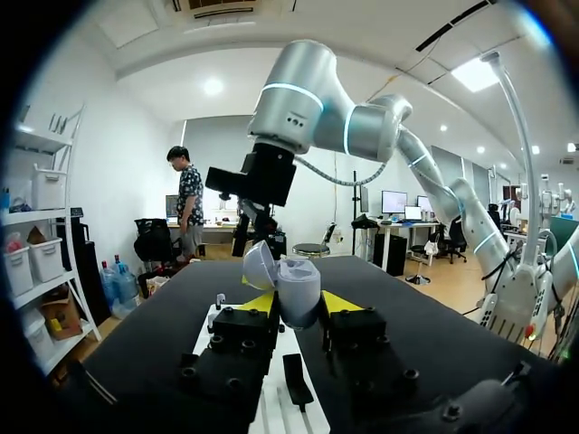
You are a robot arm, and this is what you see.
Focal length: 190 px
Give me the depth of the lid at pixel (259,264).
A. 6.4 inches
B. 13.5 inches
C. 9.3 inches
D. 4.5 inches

D.

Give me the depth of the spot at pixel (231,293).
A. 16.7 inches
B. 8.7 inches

A.

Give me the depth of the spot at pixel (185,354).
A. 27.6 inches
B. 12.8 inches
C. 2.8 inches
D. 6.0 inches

D.

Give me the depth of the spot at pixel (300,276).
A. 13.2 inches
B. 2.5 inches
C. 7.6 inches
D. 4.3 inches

D.

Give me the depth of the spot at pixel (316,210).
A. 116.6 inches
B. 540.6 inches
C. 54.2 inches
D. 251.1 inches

A.

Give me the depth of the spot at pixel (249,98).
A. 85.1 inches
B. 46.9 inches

A.

